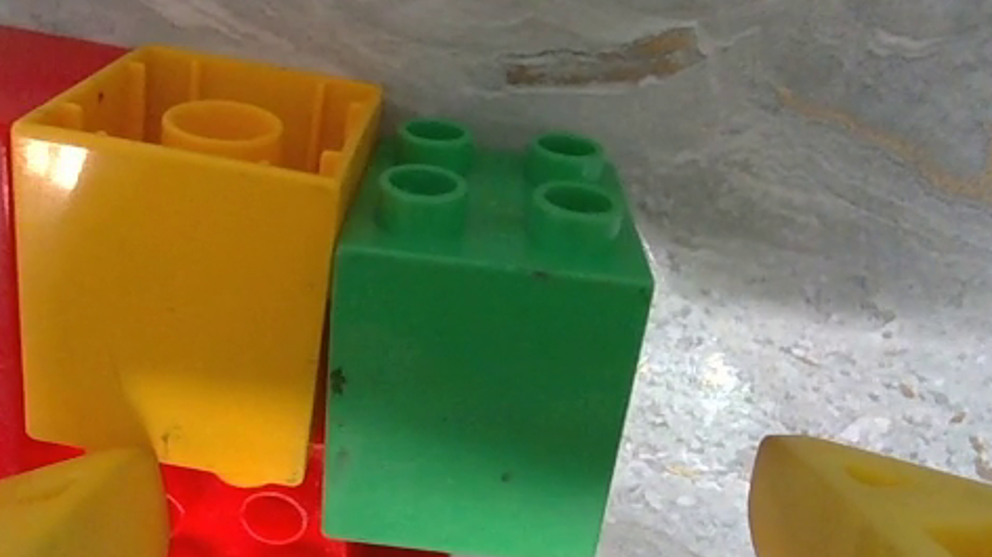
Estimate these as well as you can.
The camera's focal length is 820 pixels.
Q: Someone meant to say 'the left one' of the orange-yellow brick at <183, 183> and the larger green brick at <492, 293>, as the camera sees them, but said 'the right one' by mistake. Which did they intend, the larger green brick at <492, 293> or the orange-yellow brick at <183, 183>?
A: The orange-yellow brick
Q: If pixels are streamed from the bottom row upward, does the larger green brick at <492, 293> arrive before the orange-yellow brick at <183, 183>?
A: Yes
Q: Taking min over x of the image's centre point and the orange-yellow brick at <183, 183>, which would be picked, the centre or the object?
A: The object
